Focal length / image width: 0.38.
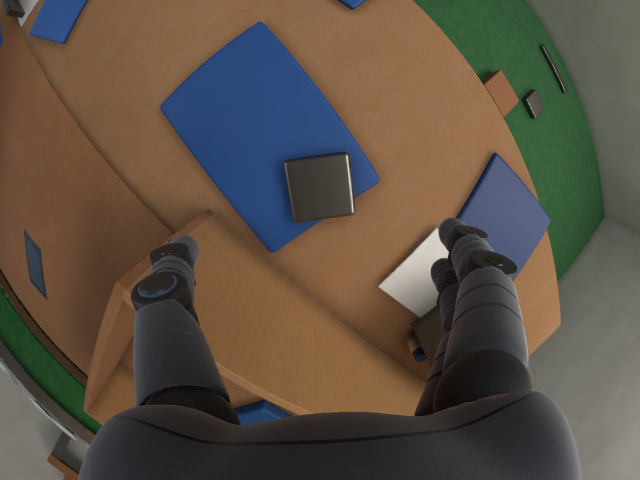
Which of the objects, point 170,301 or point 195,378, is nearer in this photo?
point 195,378

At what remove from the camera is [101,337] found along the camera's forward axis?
0.177m

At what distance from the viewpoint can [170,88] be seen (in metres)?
0.275

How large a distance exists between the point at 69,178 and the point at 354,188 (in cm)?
57.3

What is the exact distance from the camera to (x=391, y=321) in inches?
17.56

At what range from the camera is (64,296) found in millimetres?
416

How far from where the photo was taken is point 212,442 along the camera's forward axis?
2.6 centimetres

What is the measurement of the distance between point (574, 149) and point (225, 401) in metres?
2.181

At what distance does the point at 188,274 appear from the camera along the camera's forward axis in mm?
110

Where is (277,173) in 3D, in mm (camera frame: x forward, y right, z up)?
(324, -58, 92)

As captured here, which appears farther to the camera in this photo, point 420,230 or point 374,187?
point 420,230

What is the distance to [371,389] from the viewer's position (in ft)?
1.101

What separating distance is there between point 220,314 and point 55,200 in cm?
53.9

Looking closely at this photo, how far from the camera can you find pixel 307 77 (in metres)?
0.275

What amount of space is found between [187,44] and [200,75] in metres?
0.075

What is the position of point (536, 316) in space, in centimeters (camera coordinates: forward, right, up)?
(48.4, 62.6, -22.1)

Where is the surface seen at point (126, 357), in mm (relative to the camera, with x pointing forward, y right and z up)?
(491, -560, -340)

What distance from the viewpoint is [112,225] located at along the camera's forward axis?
34.7cm

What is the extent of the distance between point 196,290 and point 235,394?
0.477 metres

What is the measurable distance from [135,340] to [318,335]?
1.020 feet

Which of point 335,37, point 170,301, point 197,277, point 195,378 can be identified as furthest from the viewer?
point 335,37

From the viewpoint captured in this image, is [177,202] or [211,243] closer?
[211,243]

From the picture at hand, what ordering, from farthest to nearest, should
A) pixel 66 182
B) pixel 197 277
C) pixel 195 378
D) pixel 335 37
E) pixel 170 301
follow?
pixel 66 182, pixel 335 37, pixel 197 277, pixel 170 301, pixel 195 378
